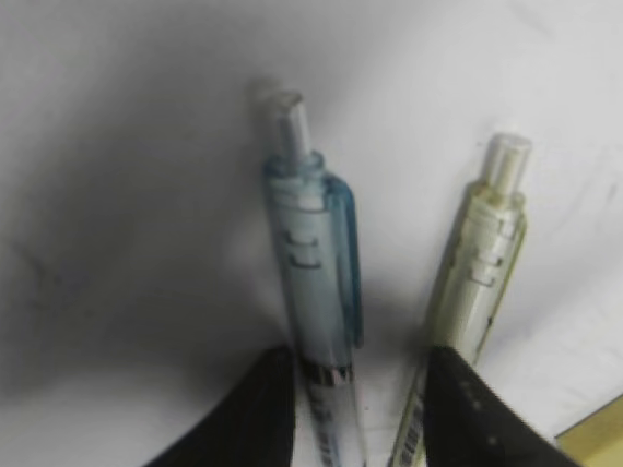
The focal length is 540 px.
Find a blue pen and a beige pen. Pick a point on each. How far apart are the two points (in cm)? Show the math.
Blue pen: at (316, 316), depth ≈ 10.0 cm
Beige pen: at (478, 263), depth ≈ 10.7 cm
Offset in the image plane ≈ 3.3 cm
Depth offset = 10.7 - 10.0 = 0.7 cm
Total distance = √(offset in the image plane² + depth offset²) = √(3.3² + 0.7²) = 3.4 cm
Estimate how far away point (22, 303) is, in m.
0.09
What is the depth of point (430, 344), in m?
0.12
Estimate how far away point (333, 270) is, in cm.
9.7
